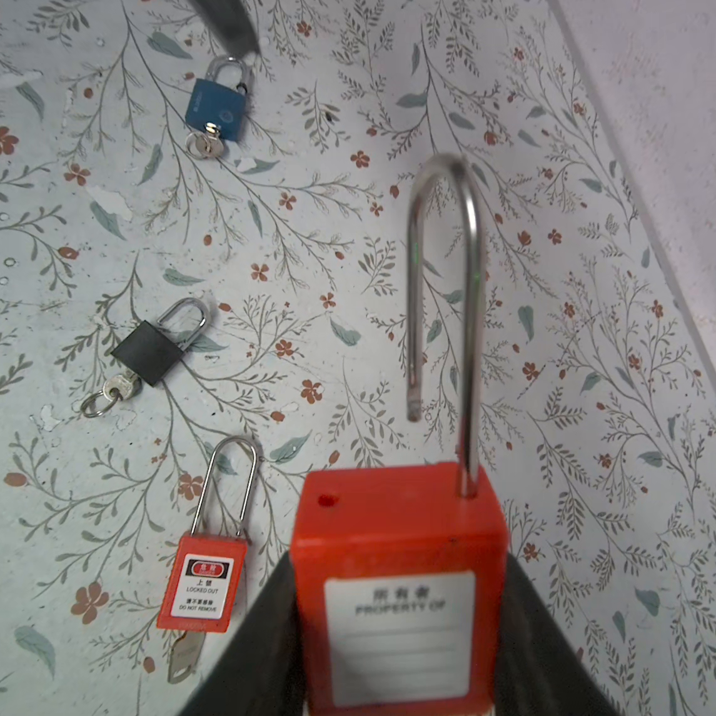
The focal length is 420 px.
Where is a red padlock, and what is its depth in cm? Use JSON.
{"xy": [207, 564], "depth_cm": 24.8}
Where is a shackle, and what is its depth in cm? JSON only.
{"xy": [232, 439], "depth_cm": 28.1}
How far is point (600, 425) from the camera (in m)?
0.403
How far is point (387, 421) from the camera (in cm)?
32.8
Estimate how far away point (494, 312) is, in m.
0.389
